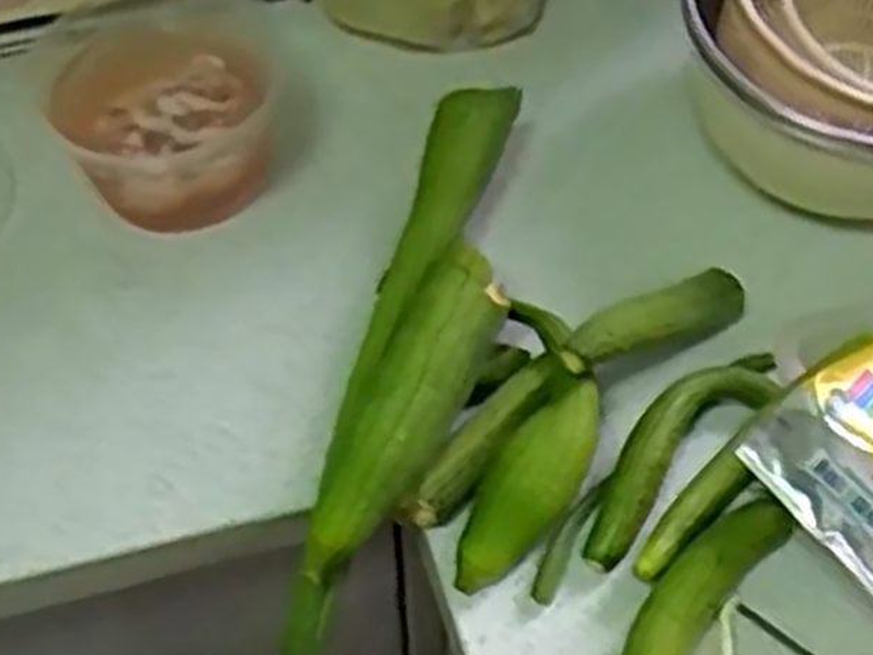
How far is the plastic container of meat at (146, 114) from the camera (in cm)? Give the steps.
Opposite edges: (46, 114), (272, 114)
Actual span ~ 15.6 cm
Span in pixels = 272 - 46 = 226 px
Focal length ~ 1140 px
Depth = focal length * actual span / span in pixels = 1140 * 15.6 / 226 = 78.7 cm
